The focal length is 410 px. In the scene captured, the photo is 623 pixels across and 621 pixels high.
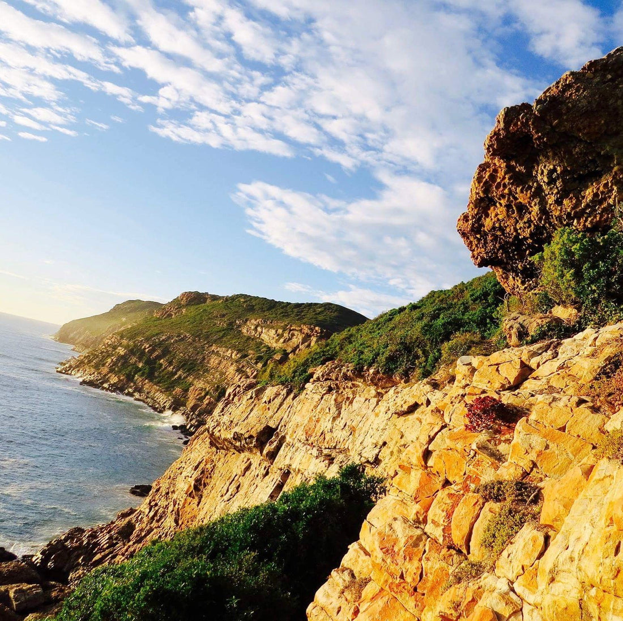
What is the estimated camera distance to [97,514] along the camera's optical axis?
37.6 m

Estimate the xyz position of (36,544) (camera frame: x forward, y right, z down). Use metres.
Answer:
(30.83, -20.74, 17.66)

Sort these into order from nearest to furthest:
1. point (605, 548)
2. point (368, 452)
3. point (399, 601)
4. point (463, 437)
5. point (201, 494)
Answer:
point (605, 548) → point (399, 601) → point (463, 437) → point (368, 452) → point (201, 494)

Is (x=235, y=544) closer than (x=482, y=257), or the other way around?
(x=235, y=544)

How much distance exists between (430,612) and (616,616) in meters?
3.97

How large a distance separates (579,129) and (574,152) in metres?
1.03

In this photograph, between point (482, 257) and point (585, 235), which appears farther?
point (482, 257)

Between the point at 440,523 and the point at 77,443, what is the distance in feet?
191

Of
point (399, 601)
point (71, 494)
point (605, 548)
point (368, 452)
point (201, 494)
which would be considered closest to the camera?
point (605, 548)

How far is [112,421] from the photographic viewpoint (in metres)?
70.4

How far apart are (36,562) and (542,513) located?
33.1 m

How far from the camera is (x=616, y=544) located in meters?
5.96

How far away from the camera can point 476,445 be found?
11.0 metres

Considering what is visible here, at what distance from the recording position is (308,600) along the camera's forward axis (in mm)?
15539

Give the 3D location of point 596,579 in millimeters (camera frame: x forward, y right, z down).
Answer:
(6000, 4178, 3953)

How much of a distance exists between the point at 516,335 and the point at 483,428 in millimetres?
7826

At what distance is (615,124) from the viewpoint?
17.3 meters

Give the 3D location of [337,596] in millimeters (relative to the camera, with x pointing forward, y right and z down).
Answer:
(10805, 681, 7568)

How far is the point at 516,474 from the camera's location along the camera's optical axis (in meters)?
9.48

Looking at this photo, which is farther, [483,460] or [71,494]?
[71,494]

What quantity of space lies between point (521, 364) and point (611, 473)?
6639 mm

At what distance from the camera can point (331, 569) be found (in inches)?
664

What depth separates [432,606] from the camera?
868 centimetres
